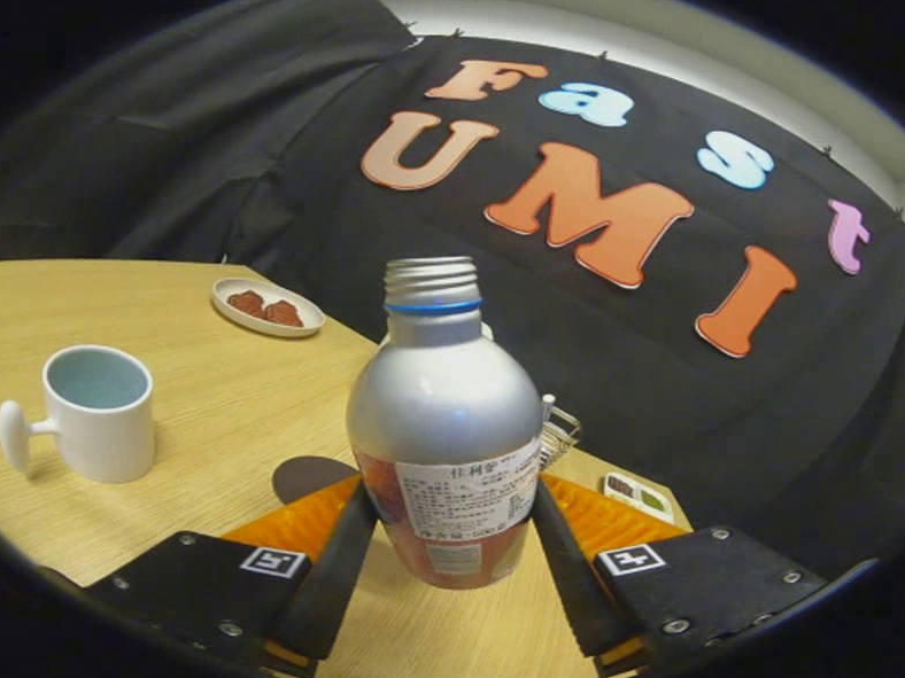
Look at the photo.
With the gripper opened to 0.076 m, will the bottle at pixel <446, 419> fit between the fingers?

yes

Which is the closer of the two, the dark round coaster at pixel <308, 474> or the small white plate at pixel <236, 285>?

dark round coaster

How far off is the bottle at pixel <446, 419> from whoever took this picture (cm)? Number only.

9.6

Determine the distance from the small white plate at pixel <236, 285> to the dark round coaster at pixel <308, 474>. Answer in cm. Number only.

44.7

